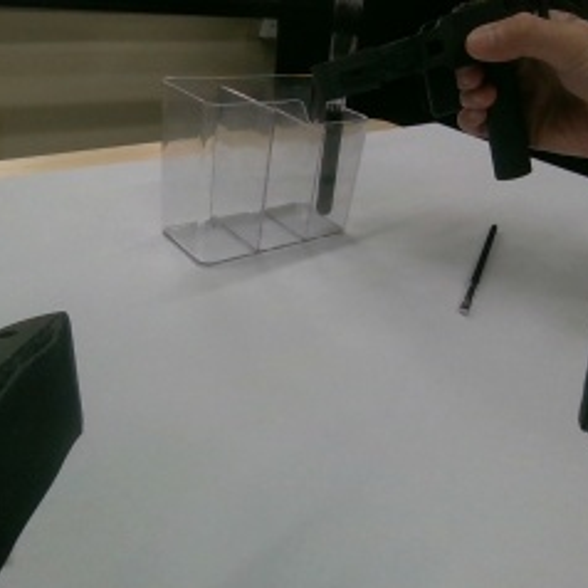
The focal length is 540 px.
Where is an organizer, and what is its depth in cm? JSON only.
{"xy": [260, 166], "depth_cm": 32.0}
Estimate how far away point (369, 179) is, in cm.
50.7
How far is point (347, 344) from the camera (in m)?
0.29
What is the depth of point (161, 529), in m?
0.18
